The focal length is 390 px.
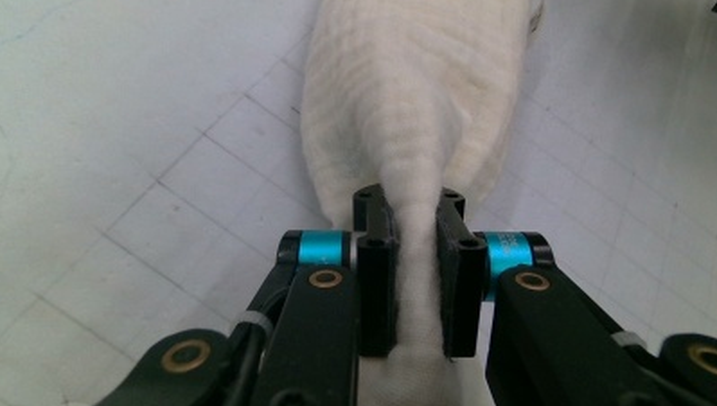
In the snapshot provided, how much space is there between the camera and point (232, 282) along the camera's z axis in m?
0.109

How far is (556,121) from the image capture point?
165 millimetres

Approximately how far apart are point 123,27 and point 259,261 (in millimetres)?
88

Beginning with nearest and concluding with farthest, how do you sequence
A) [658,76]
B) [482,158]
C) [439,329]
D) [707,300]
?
[439,329] → [482,158] → [707,300] → [658,76]

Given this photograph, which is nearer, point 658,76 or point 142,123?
point 142,123

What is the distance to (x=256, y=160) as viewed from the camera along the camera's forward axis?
12.3 cm

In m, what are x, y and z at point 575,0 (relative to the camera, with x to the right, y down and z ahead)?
(0.113, -0.105, 0.198)

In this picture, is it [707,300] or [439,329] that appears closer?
[439,329]

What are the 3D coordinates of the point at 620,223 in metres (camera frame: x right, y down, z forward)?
(0.107, 0.008, 0.156)

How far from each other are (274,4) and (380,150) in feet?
0.290

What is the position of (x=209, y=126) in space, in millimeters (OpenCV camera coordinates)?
(-46, -24, 122)

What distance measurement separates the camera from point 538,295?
0.216 ft

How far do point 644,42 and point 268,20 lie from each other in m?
0.196

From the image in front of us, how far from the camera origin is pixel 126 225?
107 mm

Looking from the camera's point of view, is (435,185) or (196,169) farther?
(196,169)

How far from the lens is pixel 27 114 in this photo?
0.358 feet

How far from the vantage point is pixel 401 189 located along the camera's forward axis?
89 mm

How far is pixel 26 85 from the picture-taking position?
0.366 feet

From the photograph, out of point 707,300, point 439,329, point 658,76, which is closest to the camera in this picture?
point 439,329

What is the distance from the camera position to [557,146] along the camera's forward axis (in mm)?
161

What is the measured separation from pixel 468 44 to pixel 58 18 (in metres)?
0.124

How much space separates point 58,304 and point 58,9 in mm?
90

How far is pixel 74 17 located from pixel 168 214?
0.071m
